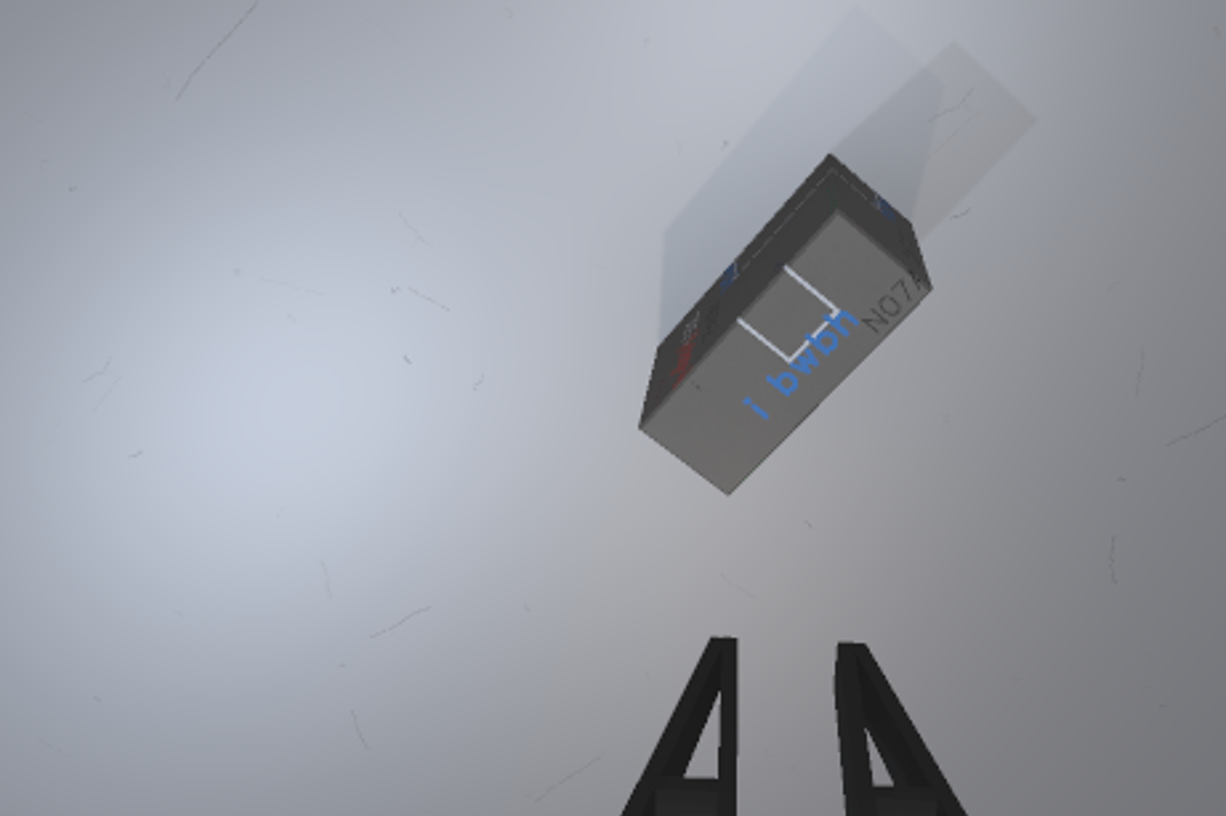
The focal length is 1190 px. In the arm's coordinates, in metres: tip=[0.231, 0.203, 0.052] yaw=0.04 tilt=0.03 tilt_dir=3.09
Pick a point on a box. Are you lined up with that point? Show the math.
Box: at (783, 325)
Going straight down, the gripper lands at: (784, 301)
Error right in the image ≈ 0.001 m
Error up in the image ≈ -0.005 m
Image right, in the arm's axes = (cos(yaw), sin(yaw)) = (cos(0.04), sin(0.04)) = (0.999, 0.040)
Image up, in the arm's axes = (-sin(yaw), cos(yaw)) = (-0.040, 0.999)
Move = error right * image right + error up * image up = 0.001 * (0.999, 0.040) + (-0.005) * (-0.040, 0.999) = (0.001, -0.005) m
Target = tip + move = (0.231, 0.203) + (0.001, -0.005) = (0.232, 0.198) m
Distance to move = sqrt(0.001^2 + (-0.005)^2) = 0.005 m
Lined up (within 0.02 m)? 0.005 < 0.02, so yes
